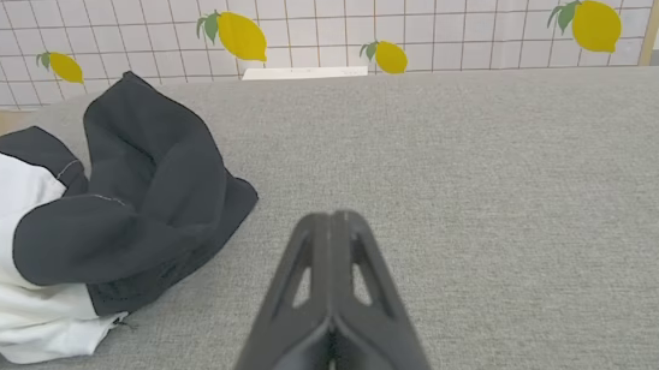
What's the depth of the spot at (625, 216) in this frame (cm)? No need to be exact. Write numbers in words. thirty-two centimetres
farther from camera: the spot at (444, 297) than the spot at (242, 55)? no
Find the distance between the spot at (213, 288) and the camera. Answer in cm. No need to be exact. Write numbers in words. thirty centimetres
